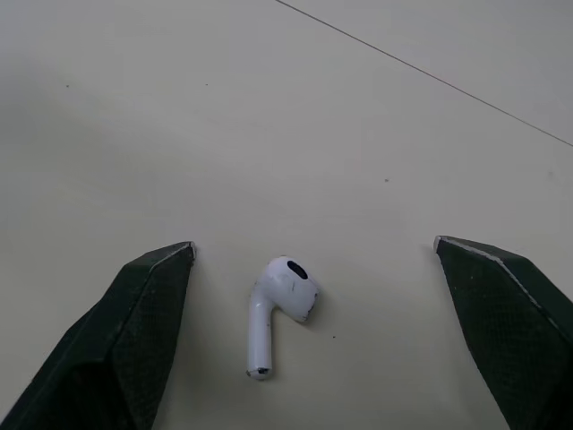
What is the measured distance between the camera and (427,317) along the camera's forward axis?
101 mm

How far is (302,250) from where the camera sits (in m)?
0.11

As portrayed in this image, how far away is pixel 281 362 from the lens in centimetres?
9.3

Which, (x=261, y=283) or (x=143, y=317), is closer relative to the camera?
(x=143, y=317)

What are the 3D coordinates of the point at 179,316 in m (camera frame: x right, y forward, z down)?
(-0.027, 0.086, 0.025)

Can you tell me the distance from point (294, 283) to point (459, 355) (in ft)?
0.16

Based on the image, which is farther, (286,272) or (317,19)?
(317,19)

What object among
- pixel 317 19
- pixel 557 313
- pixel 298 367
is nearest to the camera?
pixel 557 313

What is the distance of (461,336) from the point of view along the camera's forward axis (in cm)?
9.9

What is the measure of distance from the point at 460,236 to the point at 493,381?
0.176 ft

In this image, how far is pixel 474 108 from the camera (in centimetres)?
16.4

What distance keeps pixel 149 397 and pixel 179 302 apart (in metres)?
0.02

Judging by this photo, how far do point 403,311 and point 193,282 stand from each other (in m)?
0.06

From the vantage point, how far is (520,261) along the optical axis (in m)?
0.07

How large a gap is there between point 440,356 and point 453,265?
0.03 meters

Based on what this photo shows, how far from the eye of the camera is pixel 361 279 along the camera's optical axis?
0.347 ft

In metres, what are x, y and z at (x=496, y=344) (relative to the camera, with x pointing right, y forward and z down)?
(0.044, 0.073, 0.027)

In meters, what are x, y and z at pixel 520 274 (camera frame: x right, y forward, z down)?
(0.045, 0.068, 0.011)

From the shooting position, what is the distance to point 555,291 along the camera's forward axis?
0.212 feet

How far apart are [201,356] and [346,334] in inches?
1.55

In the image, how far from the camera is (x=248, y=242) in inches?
4.32

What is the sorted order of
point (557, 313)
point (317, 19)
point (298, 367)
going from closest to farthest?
point (557, 313), point (298, 367), point (317, 19)

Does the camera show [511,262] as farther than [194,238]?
No
